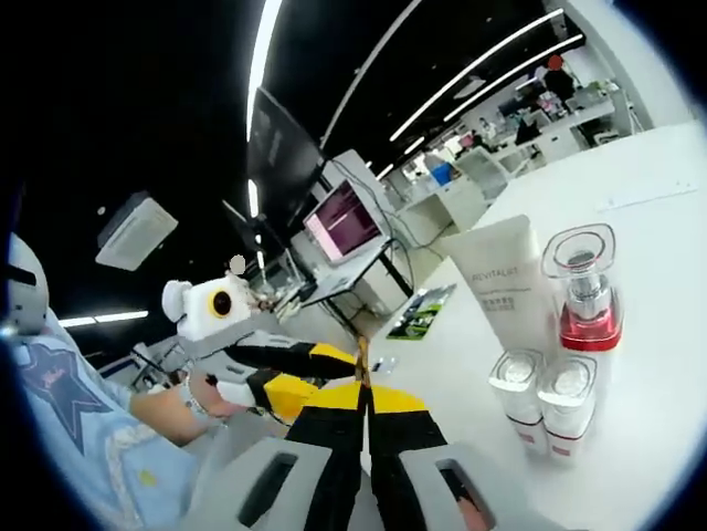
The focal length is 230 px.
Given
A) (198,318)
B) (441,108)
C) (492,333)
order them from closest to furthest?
(198,318)
(492,333)
(441,108)

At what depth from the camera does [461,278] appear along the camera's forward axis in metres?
0.493

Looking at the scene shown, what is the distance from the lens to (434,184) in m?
2.851

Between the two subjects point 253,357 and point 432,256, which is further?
point 432,256

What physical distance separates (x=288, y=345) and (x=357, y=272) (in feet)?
1.559

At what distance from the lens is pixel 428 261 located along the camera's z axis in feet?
10.052

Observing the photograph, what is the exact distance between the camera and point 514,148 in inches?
73.85

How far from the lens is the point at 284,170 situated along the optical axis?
2.318 feet

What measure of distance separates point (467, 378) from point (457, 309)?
169 mm

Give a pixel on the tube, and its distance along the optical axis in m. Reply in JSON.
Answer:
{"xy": [505, 285], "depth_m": 0.112}

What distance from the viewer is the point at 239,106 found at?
63.35 inches

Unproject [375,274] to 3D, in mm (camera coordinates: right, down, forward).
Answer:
(57, -21, 2035)

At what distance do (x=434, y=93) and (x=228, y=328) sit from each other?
5.367 metres

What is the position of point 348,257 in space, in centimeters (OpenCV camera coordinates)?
(-7.6, -7.7, 89.2)

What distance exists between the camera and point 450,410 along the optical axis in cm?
23.0

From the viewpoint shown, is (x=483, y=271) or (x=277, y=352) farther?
(x=277, y=352)

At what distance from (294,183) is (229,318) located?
654 millimetres

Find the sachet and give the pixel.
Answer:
(362,370)

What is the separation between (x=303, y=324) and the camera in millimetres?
1671
